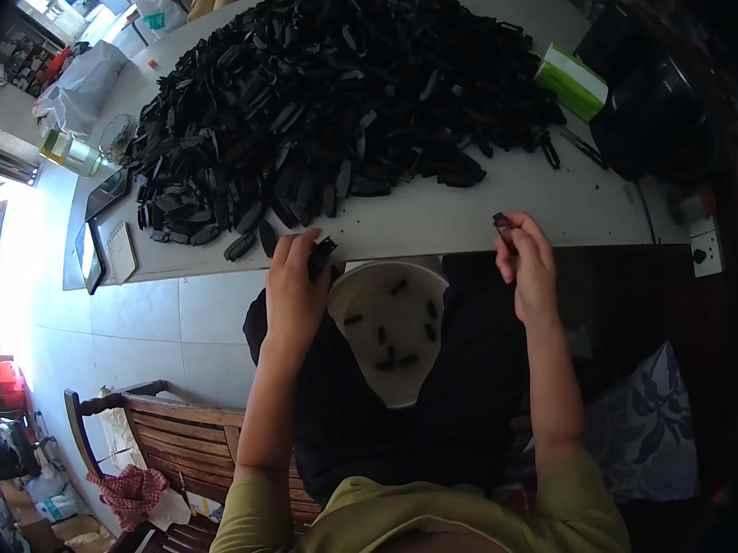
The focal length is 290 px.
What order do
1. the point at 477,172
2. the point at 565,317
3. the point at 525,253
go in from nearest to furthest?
1. the point at 525,253
2. the point at 477,172
3. the point at 565,317

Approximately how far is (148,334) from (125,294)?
0.256 metres

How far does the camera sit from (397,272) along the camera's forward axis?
845 mm

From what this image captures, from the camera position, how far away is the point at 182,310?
939 mm

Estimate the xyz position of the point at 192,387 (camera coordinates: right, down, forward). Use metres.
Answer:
(-0.689, 0.438, 0.900)

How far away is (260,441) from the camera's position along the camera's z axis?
0.265 meters

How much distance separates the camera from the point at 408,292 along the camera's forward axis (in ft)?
2.720

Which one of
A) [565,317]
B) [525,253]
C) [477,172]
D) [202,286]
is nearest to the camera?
[525,253]

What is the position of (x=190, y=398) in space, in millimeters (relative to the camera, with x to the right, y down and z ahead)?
(-700, 487, 887)

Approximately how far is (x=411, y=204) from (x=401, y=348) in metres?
0.569

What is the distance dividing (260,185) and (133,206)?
0.965 feet

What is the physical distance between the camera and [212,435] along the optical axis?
0.587 m

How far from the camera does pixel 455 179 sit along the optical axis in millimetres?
330

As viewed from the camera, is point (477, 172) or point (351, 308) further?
point (351, 308)

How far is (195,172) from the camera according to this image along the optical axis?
13.67 inches

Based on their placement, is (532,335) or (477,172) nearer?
(532,335)

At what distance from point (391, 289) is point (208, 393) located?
0.786m

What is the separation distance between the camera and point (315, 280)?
0.975 feet

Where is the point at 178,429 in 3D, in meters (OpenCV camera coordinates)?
(-0.528, 0.431, 0.576)

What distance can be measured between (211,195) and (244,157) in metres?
0.079

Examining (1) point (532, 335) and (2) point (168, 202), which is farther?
(2) point (168, 202)

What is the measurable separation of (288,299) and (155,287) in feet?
3.661

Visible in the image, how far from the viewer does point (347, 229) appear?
348mm
